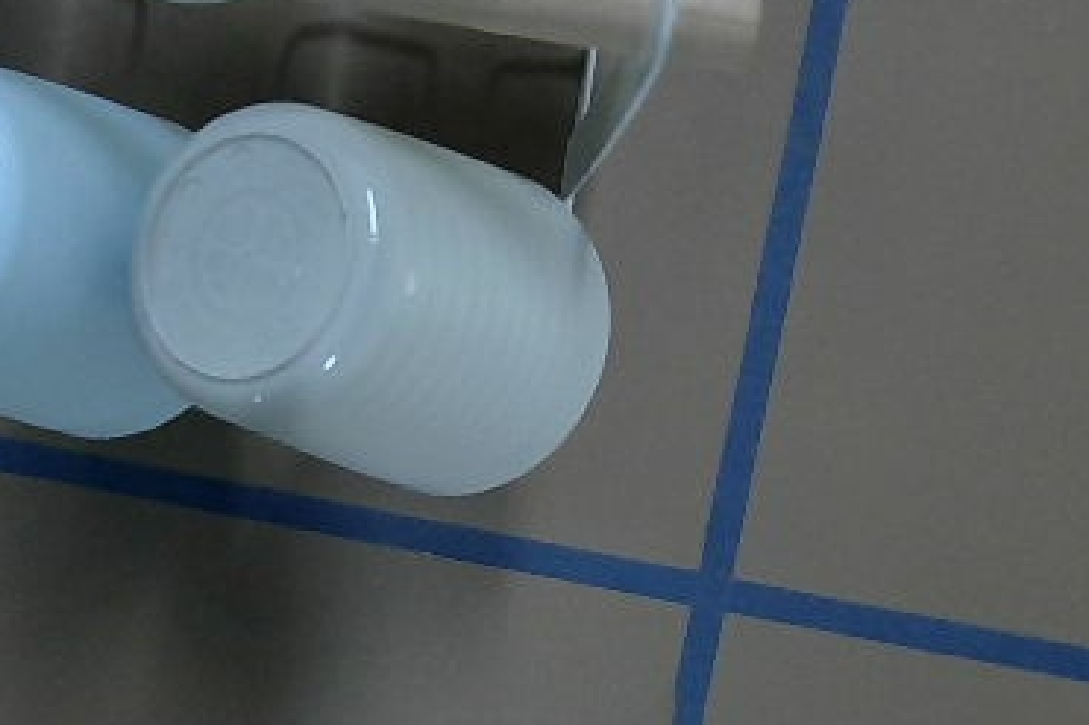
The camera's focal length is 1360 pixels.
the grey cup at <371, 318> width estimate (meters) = 0.062
